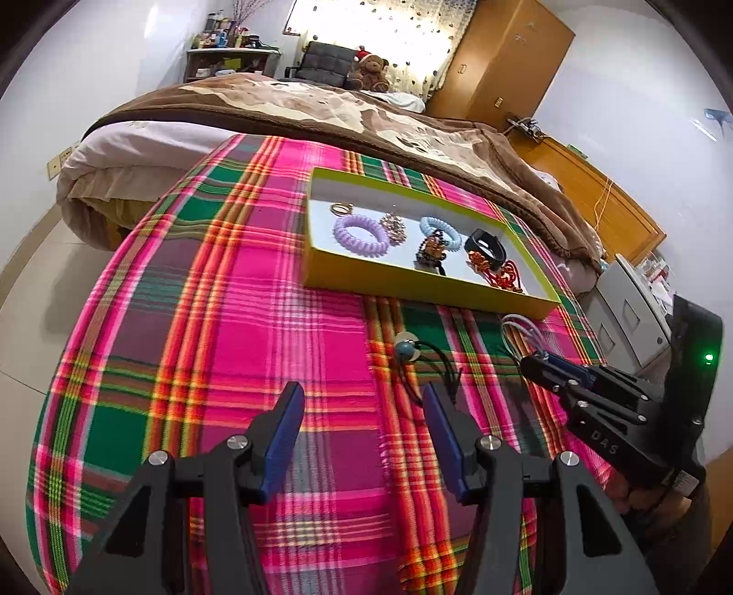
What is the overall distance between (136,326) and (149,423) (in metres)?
0.06

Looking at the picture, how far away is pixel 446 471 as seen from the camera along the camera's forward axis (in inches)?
3.11

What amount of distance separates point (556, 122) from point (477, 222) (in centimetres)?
201.9

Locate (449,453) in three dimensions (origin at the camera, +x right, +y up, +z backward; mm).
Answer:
(28, -44, -80)

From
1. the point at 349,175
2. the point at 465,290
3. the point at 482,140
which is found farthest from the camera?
the point at 482,140

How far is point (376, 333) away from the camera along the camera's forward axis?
0.19m

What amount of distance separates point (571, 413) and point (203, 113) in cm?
73.4

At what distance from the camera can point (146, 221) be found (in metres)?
0.18

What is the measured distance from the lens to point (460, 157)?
109.5cm

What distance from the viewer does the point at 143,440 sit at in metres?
0.10

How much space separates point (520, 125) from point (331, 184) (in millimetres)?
2050

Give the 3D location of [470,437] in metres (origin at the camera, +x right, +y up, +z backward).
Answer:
(0.035, -0.040, -0.080)

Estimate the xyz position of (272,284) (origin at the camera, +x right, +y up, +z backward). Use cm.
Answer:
(-6.2, 2.1, -18.9)

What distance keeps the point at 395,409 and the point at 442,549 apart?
0.09m

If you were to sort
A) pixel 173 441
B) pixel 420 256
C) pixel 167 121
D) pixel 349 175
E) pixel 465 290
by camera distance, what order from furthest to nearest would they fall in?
pixel 167 121 > pixel 349 175 > pixel 420 256 > pixel 465 290 > pixel 173 441

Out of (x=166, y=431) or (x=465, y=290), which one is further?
(x=465, y=290)

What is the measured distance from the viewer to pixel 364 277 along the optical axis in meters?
0.20

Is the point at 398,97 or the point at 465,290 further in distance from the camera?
the point at 398,97

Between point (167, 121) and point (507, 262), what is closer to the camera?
point (507, 262)

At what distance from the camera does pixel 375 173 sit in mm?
384

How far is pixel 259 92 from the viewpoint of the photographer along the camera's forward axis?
741mm

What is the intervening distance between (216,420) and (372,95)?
2.49 meters

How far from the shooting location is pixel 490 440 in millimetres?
76
